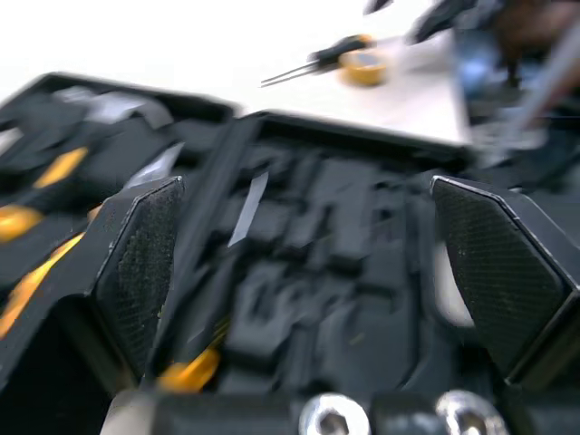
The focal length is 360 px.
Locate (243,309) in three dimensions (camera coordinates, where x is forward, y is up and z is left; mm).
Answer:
(200, -52, 26)

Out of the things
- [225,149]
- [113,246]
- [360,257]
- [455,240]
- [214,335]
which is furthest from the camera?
[225,149]

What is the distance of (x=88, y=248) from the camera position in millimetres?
60

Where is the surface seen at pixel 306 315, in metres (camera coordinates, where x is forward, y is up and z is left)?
(0.207, -0.057, -0.010)

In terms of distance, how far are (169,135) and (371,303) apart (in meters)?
0.203

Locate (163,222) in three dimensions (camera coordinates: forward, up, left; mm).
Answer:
(83, -1, 29)

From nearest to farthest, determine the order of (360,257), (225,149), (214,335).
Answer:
(214,335), (360,257), (225,149)

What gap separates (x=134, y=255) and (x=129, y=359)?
0.062 ft

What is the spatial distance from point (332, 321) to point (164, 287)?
0.455 feet

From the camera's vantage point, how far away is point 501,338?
0.070 metres

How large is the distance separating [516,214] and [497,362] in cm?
3.0

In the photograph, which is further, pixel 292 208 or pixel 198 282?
pixel 292 208

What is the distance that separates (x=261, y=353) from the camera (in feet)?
0.600

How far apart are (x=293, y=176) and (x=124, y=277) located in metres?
0.225

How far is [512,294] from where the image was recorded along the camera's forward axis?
0.066 meters

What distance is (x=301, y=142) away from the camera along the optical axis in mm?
313

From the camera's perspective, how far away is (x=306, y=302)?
0.212 m

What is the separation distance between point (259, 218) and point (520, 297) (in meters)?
0.195

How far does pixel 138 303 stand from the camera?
2.66 inches

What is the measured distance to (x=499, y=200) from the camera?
0.233 ft

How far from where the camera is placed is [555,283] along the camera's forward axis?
0.185ft

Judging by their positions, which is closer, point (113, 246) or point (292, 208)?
point (113, 246)
